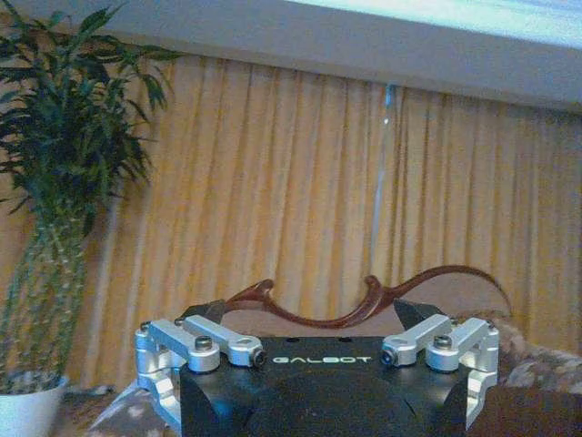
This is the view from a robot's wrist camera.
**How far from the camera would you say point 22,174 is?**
1.64 meters

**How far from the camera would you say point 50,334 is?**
1.72 meters

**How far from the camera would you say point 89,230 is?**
1.87 meters

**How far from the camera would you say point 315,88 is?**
2.54 meters

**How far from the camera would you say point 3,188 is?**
2.24 meters

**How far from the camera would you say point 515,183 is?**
2.64 meters

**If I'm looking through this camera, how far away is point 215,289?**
2.35 meters

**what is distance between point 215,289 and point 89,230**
0.84 meters

